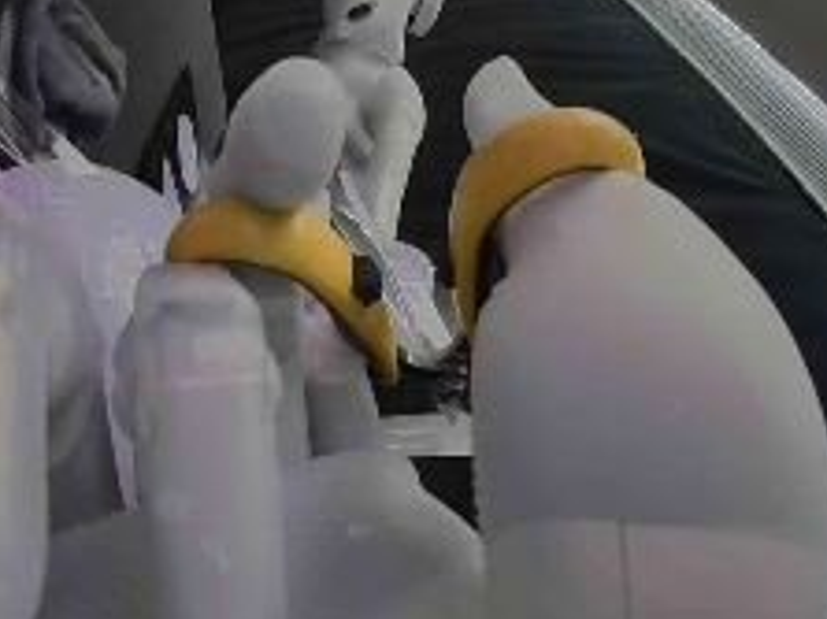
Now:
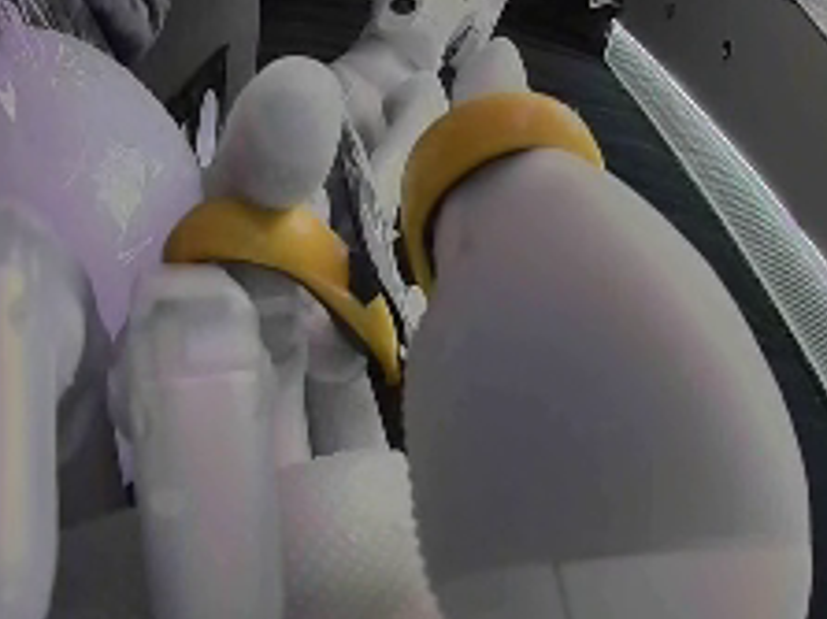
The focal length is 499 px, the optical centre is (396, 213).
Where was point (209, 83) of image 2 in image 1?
[180, 108]
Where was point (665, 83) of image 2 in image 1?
out of view
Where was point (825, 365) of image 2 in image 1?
[826, 192]
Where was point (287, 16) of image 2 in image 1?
out of view
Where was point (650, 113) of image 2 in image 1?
out of view
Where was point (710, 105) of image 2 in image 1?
out of view
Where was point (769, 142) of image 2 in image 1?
out of view
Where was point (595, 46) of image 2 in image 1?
out of view
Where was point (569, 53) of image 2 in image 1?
out of view
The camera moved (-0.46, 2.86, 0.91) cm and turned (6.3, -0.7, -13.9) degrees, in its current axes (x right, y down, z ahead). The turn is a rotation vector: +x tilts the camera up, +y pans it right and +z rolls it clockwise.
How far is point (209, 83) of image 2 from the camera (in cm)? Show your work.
In image 1: (180, 108)
Lens distortion: too large to triangulate
Depth ≈ 60.2 cm
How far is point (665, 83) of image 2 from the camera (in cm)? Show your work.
In image 1: out of view, so can't triangulate
Depth ≈ 227.7 cm
